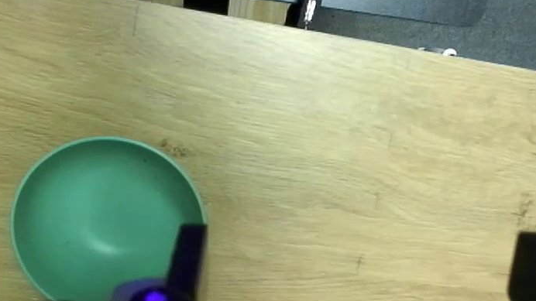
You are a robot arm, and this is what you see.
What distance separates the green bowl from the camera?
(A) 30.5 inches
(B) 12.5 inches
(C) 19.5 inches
C

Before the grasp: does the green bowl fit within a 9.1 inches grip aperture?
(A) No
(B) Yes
B

